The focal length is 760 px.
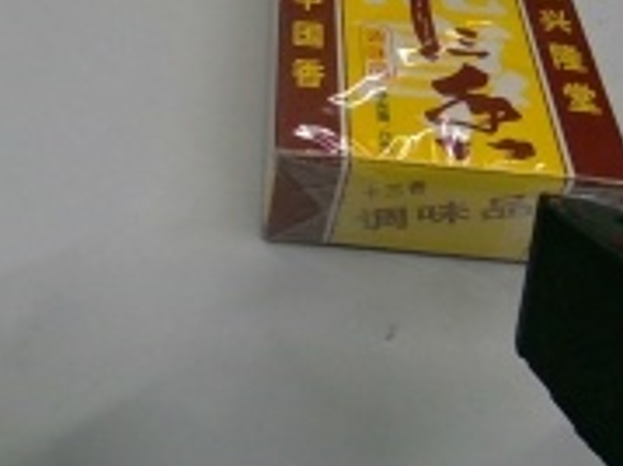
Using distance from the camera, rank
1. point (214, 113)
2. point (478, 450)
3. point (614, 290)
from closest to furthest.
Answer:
point (614, 290) → point (478, 450) → point (214, 113)

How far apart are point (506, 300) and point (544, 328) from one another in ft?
0.15

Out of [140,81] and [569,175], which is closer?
[569,175]

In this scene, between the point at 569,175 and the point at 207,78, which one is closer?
the point at 569,175

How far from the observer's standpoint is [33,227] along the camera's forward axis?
0.441ft

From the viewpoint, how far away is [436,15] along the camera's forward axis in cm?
15.0

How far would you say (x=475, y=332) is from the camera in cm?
13.8

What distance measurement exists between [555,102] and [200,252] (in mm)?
67

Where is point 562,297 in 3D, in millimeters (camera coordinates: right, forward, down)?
(29, 95, 7)

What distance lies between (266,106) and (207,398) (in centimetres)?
6.8

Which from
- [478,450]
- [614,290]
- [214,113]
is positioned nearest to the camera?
[614,290]

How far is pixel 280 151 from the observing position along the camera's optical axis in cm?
12.4

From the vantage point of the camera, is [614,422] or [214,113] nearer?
[614,422]

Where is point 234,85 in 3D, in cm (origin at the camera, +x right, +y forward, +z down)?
(-1.7, 16.5, -3.3)

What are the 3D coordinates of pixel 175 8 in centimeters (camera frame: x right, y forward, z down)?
(-3.3, 17.8, -5.4)

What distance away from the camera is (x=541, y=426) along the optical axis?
129 millimetres

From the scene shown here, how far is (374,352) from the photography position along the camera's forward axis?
132mm

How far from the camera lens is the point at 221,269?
0.14 meters

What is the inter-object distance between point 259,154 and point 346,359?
1.86 inches

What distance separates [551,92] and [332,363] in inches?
2.42

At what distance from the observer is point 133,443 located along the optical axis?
115 millimetres

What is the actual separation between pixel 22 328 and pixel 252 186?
2.05 inches

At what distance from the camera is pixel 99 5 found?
175mm
